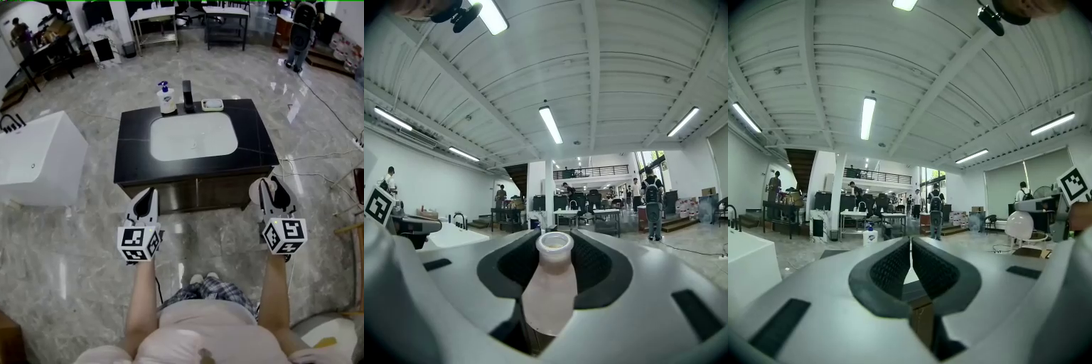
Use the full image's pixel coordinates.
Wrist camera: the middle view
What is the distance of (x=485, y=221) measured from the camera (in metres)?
5.03

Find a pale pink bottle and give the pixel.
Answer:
[549,288]

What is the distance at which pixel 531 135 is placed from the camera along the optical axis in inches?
122.89

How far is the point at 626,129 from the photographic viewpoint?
7.895 feet

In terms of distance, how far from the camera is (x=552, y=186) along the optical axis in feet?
13.49

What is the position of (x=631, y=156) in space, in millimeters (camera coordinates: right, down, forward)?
(4670, -1407, 4763)

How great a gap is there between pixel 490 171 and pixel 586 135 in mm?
5375

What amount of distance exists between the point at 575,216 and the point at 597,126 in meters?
2.82

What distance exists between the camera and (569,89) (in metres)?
1.57

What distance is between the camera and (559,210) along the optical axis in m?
3.85

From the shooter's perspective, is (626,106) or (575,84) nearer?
(575,84)

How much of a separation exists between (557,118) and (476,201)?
5633mm

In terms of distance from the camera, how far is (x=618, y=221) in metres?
2.75

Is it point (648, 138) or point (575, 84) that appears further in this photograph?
point (648, 138)

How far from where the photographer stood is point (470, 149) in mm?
3449

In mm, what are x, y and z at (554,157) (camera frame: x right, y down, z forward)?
(341, -961, 4125)

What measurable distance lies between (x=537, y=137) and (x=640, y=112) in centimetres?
296.0

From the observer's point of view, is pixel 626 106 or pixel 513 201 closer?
pixel 626 106
